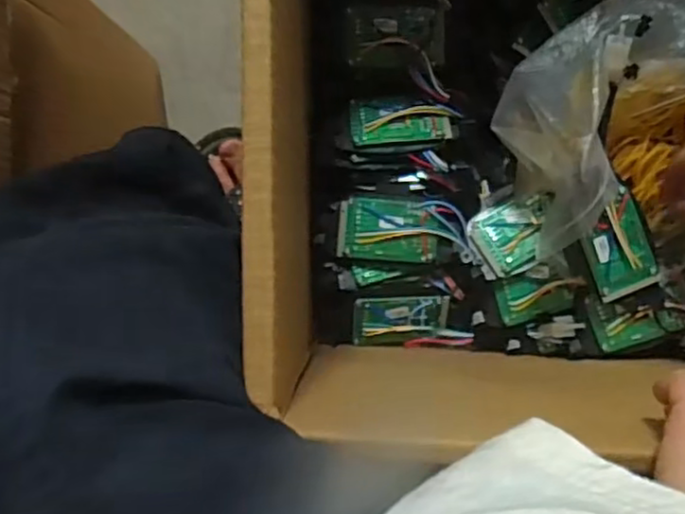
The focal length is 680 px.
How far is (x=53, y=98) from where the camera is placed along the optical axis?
46.0 centimetres

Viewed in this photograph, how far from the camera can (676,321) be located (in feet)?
1.671

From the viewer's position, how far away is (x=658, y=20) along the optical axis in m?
0.440

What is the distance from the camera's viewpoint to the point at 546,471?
24.1cm

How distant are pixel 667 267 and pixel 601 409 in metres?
0.229

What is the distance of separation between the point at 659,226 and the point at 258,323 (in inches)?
15.02

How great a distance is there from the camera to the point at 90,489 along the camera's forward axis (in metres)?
0.204

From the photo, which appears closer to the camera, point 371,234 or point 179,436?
point 179,436

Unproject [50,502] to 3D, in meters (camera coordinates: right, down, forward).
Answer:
(-0.076, 0.065, 0.200)

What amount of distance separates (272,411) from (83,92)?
0.322 metres

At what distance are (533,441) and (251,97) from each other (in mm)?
176

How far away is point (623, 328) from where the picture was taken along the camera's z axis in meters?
0.522

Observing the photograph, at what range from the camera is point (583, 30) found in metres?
0.470

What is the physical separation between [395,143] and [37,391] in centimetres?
38.1

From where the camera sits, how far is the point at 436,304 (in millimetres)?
576

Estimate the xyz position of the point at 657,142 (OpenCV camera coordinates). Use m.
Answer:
(0.252, -0.091, 0.504)

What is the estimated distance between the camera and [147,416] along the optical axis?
0.222m

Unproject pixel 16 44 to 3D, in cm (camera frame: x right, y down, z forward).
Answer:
(-18.2, -12.3, 41.5)

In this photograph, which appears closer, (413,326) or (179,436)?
(179,436)

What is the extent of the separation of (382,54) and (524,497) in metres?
0.389
